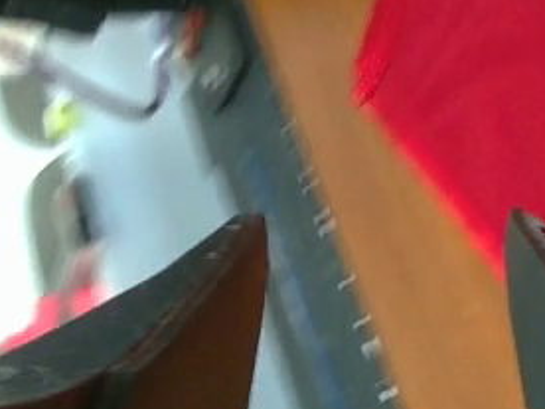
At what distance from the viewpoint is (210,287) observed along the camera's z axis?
0.359 ft

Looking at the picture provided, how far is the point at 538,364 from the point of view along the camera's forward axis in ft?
0.41

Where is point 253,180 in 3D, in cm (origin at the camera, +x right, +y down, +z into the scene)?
(-1.1, -1.6, 50.0)

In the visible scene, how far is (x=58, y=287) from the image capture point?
1088 millimetres

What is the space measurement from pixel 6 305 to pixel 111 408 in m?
2.44

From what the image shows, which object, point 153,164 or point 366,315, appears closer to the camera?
point 366,315

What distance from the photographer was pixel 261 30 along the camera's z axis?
0.47 metres

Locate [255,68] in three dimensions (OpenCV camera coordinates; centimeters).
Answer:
(-1.0, -8.4, 47.8)

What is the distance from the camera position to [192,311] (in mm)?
102

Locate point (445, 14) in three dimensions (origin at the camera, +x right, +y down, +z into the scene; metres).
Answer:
(0.069, -0.076, 0.302)

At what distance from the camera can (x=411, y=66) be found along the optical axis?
12.99 inches

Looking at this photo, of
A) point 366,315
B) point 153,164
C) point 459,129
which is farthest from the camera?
point 153,164

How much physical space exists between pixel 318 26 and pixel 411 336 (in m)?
0.17

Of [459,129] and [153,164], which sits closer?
[459,129]

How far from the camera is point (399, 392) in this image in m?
0.39

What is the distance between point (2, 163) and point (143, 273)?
1780 millimetres

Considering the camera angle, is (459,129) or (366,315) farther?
(366,315)

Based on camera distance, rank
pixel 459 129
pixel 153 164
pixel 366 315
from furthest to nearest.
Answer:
pixel 153 164
pixel 366 315
pixel 459 129

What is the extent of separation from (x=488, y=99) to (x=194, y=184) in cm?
34.4

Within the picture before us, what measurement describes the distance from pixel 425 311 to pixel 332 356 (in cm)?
9.8

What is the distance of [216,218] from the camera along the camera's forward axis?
571 mm

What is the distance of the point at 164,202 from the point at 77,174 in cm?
32.1

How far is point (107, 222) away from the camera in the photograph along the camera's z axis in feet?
2.86
